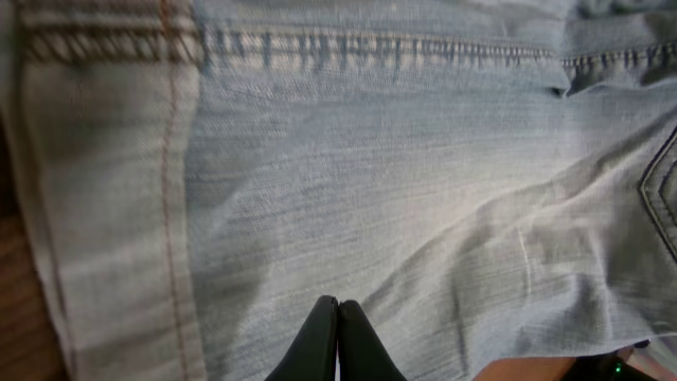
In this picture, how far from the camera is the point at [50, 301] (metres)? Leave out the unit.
0.103
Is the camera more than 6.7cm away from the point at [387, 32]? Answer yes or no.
yes
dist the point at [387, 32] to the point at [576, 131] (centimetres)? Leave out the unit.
17.8
